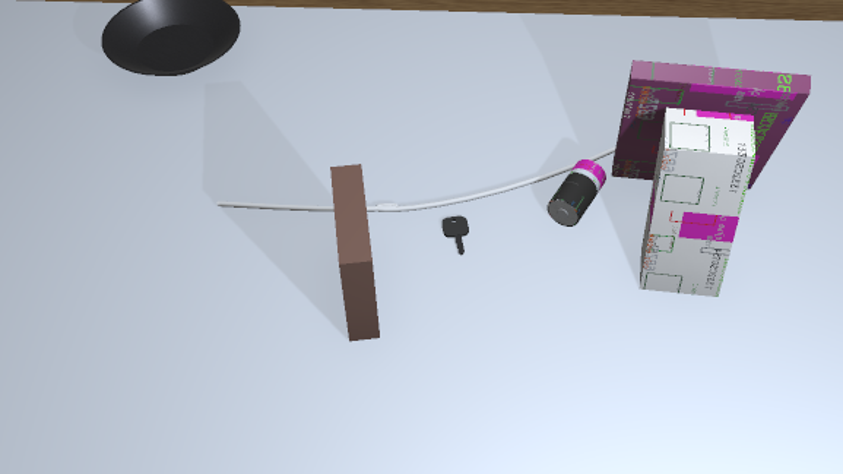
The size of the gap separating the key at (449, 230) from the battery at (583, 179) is 7.5 cm.
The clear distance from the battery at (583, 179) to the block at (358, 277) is 16.7 cm.
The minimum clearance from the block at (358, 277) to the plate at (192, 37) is 27.8 cm.
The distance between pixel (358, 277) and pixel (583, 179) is 25.8 cm.
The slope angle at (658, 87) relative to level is 63 degrees.
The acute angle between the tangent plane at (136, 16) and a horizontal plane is 38 degrees.
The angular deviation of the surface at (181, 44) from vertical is 90 degrees.
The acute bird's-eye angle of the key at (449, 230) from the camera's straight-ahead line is 6 degrees.
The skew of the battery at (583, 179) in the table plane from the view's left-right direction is 59 degrees.
